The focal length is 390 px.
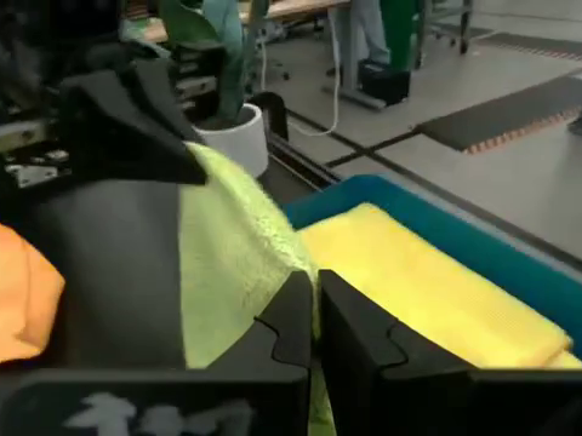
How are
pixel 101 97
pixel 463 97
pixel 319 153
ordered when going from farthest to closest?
pixel 463 97 → pixel 319 153 → pixel 101 97

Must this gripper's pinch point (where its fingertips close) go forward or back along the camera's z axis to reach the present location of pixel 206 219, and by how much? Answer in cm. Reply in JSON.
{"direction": "forward", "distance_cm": 4.4}

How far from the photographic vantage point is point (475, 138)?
2.234 metres

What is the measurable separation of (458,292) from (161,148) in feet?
0.693

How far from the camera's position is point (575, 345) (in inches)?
9.51

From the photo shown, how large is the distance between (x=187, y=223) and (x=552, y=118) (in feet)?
9.197

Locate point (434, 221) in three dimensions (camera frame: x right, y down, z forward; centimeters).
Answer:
(10.9, 0.2, 30.3)

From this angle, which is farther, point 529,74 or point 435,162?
point 529,74

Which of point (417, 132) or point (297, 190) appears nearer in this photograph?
point (297, 190)

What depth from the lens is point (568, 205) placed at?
1.791m

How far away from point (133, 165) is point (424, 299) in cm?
19.9

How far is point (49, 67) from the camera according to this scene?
0.601 ft

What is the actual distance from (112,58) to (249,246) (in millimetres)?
142

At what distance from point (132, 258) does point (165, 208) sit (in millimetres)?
74

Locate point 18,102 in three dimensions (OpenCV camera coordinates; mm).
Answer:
(-141, -60, 196)

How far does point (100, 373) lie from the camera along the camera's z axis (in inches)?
1.35

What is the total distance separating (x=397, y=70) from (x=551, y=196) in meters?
1.307

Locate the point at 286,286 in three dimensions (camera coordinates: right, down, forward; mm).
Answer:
(-1, 16, 92)

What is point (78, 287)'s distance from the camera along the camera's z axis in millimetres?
327

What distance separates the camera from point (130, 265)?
345 millimetres

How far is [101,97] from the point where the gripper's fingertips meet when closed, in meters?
0.139

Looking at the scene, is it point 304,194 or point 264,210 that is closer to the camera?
point 264,210

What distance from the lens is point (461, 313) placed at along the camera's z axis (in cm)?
25.6

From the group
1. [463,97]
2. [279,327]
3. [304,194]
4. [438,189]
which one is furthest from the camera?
[463,97]

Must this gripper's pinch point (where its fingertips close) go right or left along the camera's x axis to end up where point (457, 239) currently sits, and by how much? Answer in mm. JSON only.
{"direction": "right", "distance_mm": 116}

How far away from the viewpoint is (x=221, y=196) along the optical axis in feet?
0.479

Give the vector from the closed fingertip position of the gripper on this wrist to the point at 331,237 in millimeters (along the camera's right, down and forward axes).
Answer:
(26, -3, 208)
